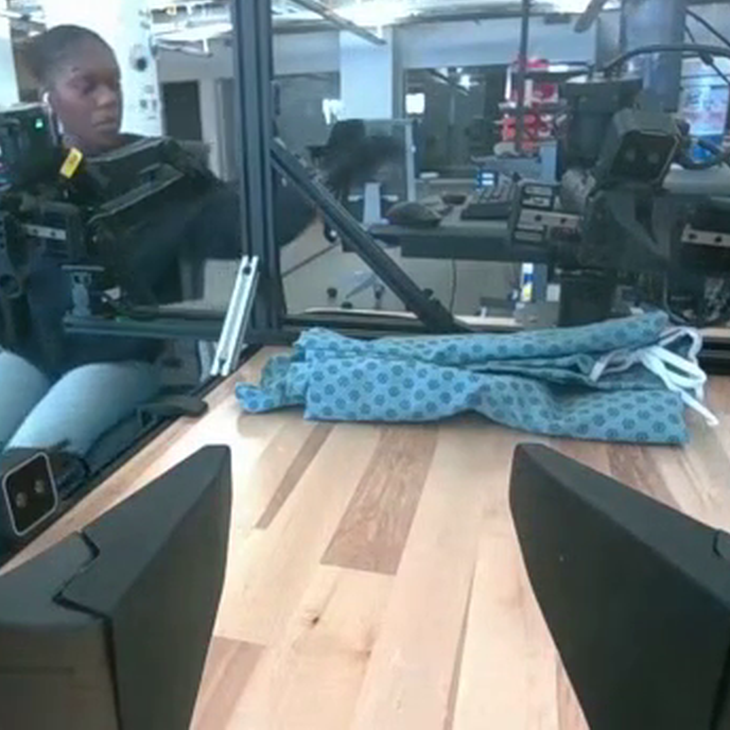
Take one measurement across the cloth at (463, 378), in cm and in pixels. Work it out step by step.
True size ≈ 39.3 cm
Endpoints: (262, 378), (703, 378)
Size in the image = 703 − 262 = 441 px
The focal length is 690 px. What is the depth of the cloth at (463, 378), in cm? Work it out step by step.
Depth = focal length × true size ÷ size in the image = 690 × 39.3 ÷ 441 = 61.5 cm
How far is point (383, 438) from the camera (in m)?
0.581
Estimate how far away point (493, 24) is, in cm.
414.7
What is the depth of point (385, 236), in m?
1.319
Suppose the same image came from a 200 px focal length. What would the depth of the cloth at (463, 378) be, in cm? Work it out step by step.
Depth = focal length × true size ÷ size in the image = 200 × 39.3 ÷ 441 = 17.8 cm
